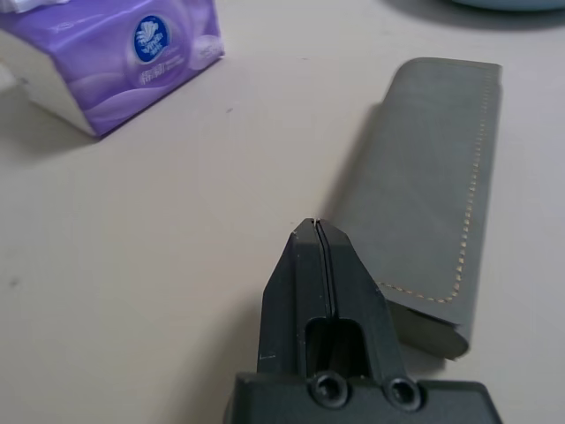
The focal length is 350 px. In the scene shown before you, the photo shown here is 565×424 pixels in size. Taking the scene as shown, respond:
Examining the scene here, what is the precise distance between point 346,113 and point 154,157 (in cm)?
11.9

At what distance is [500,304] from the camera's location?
136 mm

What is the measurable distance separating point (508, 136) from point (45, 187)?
263mm

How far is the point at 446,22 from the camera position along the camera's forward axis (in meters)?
0.282

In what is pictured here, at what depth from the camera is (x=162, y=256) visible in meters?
0.161

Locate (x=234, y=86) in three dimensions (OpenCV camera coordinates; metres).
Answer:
(-0.034, -0.091, 0.244)

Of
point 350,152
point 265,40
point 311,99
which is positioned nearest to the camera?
point 350,152

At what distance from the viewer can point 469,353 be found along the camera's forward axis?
0.413 ft

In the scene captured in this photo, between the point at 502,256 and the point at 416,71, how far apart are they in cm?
10.8

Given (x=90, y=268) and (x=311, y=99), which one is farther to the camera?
(x=311, y=99)

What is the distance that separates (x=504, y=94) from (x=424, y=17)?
0.118 meters

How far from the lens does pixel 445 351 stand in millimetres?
117

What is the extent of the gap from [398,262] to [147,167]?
148 millimetres

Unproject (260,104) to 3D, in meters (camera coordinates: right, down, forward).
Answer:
(-0.014, -0.072, 0.228)

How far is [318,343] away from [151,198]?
13.6 centimetres

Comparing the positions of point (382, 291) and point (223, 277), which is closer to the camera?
point (382, 291)

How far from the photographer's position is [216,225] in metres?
0.170

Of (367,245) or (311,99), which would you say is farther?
(311,99)

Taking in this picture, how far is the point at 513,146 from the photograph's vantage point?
0.620 ft

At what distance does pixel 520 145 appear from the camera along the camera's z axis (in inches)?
7.44

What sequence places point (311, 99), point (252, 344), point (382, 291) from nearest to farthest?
point (382, 291), point (252, 344), point (311, 99)

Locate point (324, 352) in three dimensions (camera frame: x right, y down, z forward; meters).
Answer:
(0.010, 0.032, 0.081)

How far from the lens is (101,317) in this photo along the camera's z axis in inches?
5.70
